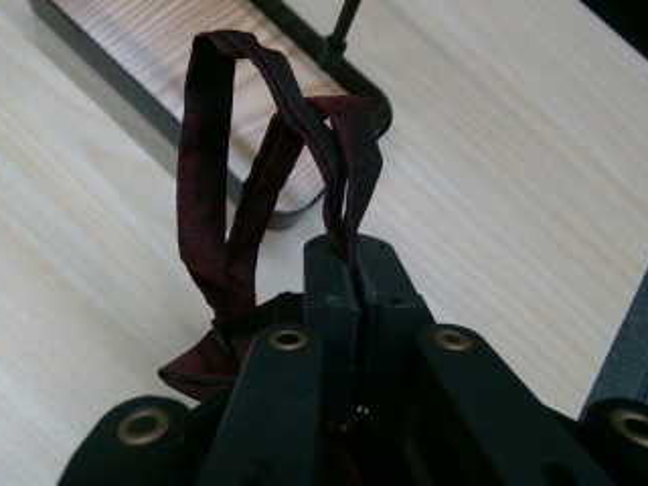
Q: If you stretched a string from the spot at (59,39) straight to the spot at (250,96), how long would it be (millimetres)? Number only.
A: 108
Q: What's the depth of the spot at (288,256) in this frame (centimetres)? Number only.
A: 24
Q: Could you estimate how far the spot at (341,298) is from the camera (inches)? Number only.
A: 3
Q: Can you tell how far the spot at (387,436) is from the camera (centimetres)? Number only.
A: 8
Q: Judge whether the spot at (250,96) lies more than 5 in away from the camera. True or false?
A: true
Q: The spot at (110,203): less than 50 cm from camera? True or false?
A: true
